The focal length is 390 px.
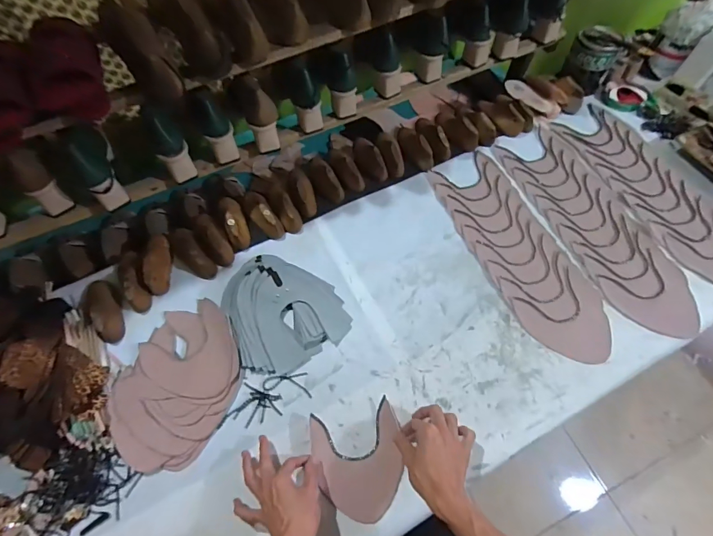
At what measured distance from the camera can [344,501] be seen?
1.964 ft

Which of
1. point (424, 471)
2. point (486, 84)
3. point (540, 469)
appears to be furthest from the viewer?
point (540, 469)

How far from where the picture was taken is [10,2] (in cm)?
72.1

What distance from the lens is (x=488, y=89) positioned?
3.862 ft

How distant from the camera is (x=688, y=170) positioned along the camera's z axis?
0.89m

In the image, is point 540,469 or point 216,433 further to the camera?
point 540,469

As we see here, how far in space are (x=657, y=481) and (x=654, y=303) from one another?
0.95 meters

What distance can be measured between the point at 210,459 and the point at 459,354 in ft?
1.52

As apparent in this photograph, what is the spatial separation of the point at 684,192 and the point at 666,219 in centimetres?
9.9

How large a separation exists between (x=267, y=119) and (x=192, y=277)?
1.152ft

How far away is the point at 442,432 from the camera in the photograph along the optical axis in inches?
22.36

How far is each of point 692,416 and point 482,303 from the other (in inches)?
48.27

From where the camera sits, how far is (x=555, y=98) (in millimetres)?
974

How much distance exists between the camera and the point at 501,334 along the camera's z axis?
724 millimetres

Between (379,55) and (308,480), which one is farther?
(379,55)

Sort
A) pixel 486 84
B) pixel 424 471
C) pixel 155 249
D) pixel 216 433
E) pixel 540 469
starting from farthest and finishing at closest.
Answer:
pixel 540 469 > pixel 486 84 > pixel 155 249 > pixel 216 433 > pixel 424 471

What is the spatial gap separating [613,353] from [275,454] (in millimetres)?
620

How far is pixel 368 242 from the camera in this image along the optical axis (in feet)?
2.71

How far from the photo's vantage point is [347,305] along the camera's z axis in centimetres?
75.3

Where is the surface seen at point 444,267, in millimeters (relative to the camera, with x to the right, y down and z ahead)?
(181, -1, 796)

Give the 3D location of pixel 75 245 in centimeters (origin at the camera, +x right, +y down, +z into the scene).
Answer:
(-65.9, -5.3, 90.6)

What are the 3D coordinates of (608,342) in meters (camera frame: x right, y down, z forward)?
(0.463, 0.136, 0.710)
